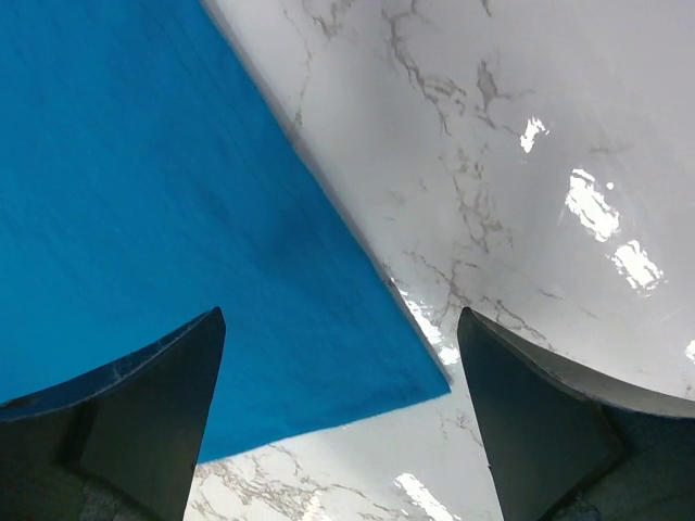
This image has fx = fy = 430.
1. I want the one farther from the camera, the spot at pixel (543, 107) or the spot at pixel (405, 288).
The spot at pixel (405, 288).
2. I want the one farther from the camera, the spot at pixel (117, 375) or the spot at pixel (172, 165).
The spot at pixel (172, 165).
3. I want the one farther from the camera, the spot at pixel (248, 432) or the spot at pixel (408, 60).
The spot at pixel (248, 432).
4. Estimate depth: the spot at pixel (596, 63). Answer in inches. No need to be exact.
5 inches.
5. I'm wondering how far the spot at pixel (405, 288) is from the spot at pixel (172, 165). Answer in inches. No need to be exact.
4 inches.
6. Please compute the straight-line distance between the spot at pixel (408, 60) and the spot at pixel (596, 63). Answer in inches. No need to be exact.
2 inches.
